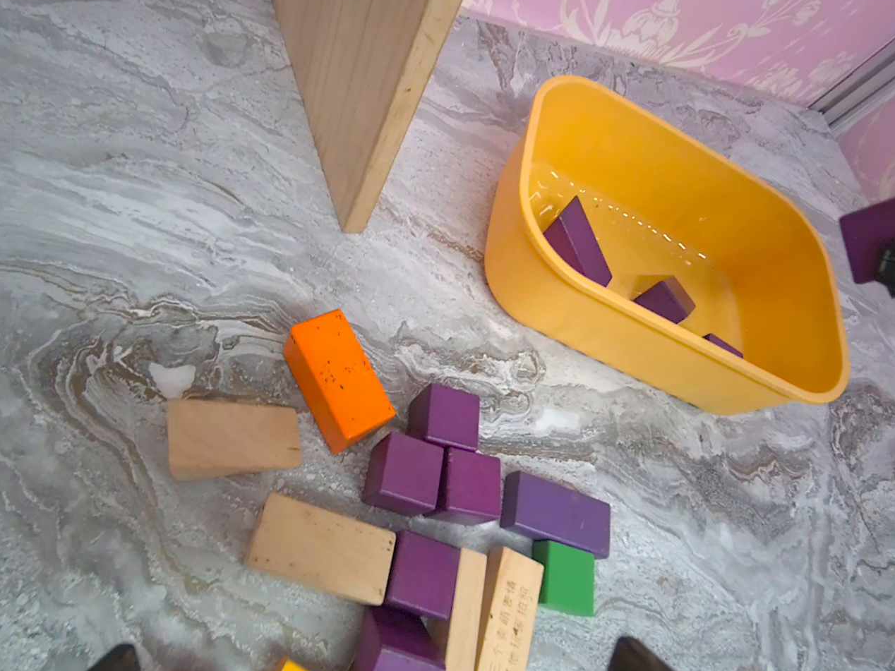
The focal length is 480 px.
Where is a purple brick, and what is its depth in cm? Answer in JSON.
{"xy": [399, 663], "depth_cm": 19.0}
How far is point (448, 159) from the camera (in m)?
0.347
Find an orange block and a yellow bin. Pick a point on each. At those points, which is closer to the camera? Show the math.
Orange block: pixel (351, 408), depth ≈ 22.7 cm
Yellow bin: pixel (686, 216), depth ≈ 37.2 cm
Compare the depths: 22.7 < 37.2
Answer: orange block
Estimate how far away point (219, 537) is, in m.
0.218
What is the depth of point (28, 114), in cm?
25.6
